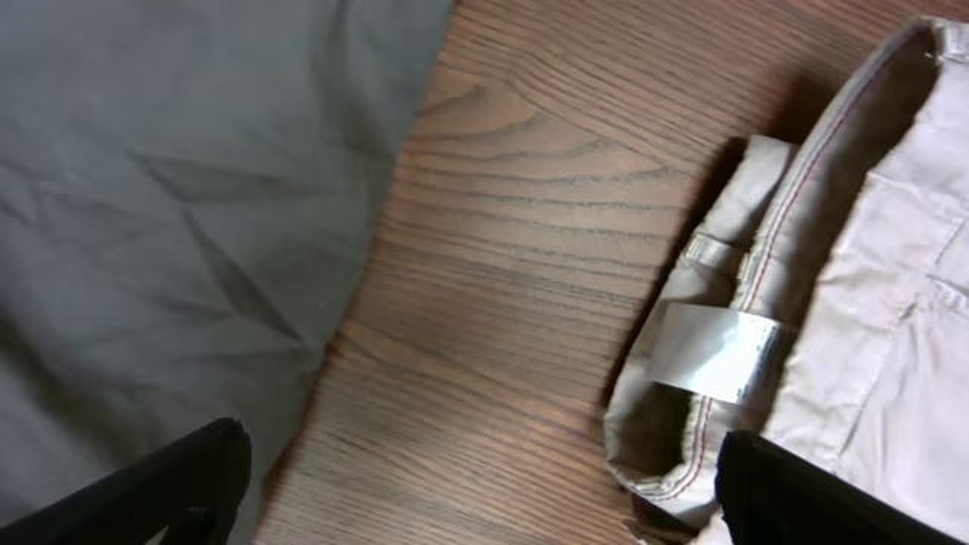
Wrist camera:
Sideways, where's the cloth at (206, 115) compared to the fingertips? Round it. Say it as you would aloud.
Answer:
Left by ten centimetres.
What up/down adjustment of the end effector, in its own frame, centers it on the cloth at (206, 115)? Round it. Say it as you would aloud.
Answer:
Up by five centimetres.
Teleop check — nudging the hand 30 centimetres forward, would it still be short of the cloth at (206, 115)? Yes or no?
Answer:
No.
